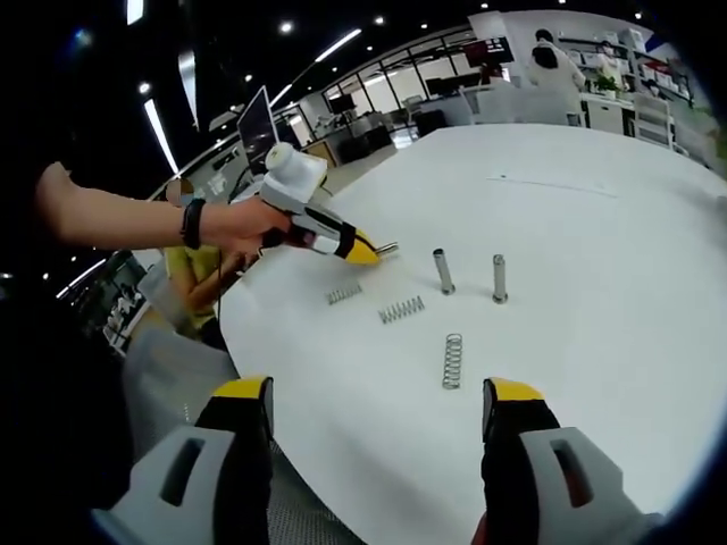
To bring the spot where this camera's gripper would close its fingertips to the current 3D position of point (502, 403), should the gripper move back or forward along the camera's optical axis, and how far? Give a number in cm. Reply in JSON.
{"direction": "back", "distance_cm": 6.0}

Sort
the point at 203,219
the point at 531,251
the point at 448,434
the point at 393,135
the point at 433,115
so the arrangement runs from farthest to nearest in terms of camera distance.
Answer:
1. the point at 393,135
2. the point at 433,115
3. the point at 531,251
4. the point at 203,219
5. the point at 448,434

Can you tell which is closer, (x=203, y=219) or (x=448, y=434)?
(x=448, y=434)

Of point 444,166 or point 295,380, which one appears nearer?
point 295,380

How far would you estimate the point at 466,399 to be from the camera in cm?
17.5

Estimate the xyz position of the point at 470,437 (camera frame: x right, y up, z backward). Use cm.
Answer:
(7.6, -12.7, -14.8)

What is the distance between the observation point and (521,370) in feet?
0.556

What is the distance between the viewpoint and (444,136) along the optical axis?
830 mm

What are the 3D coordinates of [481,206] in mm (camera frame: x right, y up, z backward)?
(183, 123, -372)

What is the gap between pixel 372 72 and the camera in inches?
174.03

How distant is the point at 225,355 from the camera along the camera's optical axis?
0.355 metres

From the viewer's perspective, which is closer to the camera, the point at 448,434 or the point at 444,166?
the point at 448,434

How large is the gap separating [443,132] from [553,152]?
23.53 inches

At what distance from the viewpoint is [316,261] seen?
446 mm

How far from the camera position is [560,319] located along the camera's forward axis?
0.596ft

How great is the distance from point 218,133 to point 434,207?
6.478 m

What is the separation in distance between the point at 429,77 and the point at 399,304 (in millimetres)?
6431

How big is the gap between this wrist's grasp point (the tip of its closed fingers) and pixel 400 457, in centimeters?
9.4

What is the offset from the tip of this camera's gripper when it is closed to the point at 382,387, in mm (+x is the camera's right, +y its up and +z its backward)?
(4, -44, -89)

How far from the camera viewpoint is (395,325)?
266 mm

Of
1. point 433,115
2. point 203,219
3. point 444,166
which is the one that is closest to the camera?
point 203,219

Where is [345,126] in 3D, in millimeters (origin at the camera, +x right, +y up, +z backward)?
(-630, 3355, -4576)

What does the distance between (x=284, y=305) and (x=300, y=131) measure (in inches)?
246.30

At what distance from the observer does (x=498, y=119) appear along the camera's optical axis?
2.781ft

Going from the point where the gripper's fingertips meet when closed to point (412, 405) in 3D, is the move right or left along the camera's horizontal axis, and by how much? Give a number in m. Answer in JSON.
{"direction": "right", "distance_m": 0.030}

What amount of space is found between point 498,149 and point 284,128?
20.285 feet

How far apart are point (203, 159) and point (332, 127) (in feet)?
11.025
